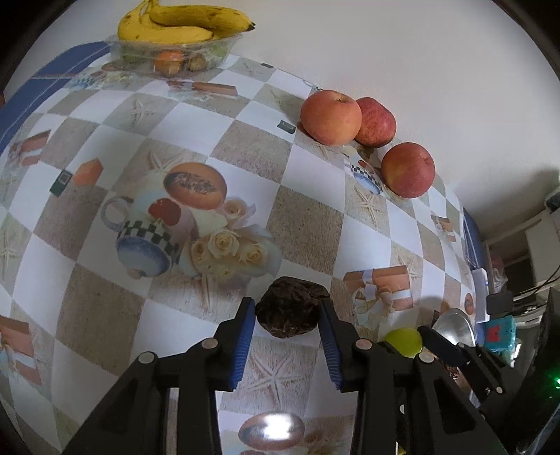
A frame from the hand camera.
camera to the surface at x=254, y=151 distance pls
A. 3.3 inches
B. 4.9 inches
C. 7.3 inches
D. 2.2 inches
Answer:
C. 7.3 inches
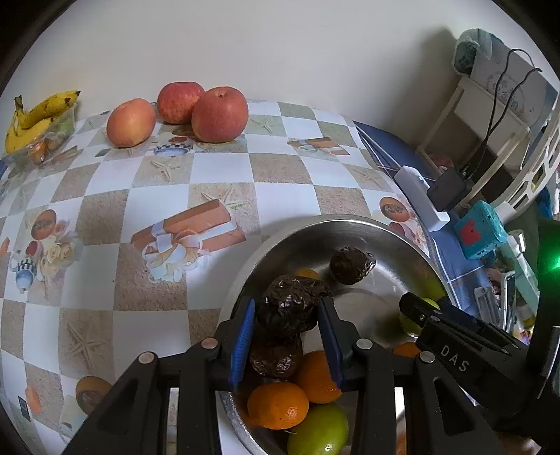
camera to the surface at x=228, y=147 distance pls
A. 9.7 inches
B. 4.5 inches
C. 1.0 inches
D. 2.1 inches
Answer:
A. 9.7 inches
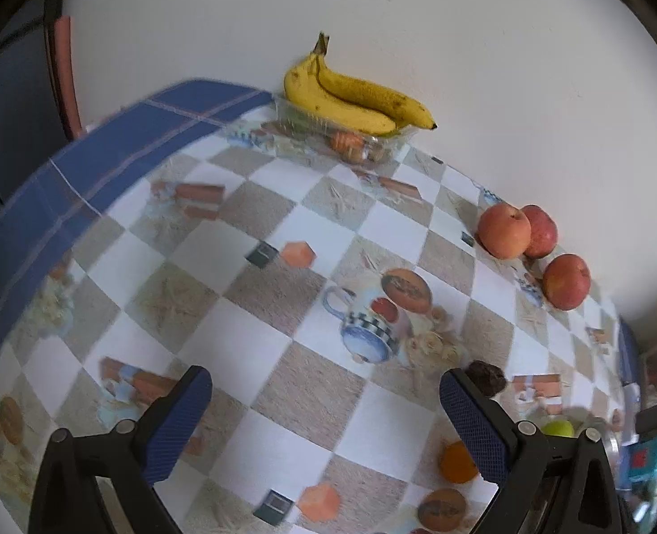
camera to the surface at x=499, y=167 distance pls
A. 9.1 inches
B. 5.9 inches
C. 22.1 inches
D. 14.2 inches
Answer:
D. 14.2 inches
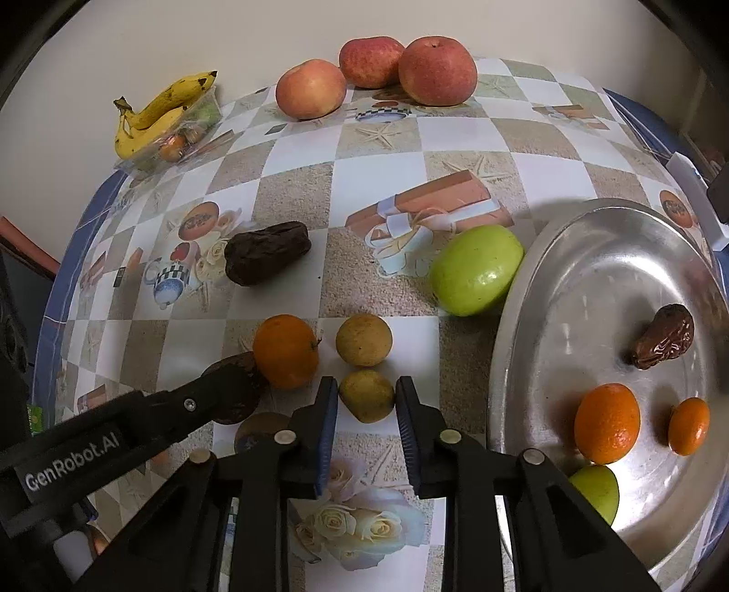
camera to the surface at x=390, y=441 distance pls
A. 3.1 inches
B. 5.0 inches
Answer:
B. 5.0 inches
